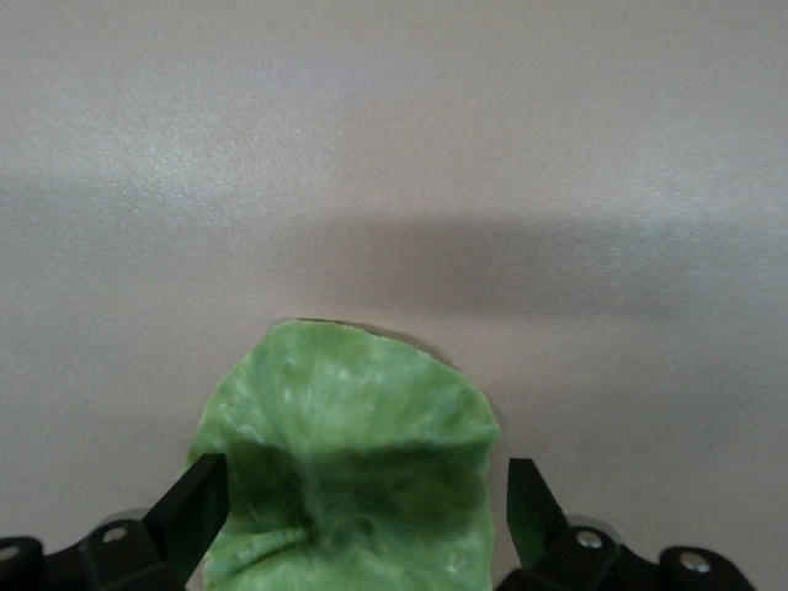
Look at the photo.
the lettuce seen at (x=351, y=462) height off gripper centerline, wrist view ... 1.5 centimetres up
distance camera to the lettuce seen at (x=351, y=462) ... 14.4 centimetres
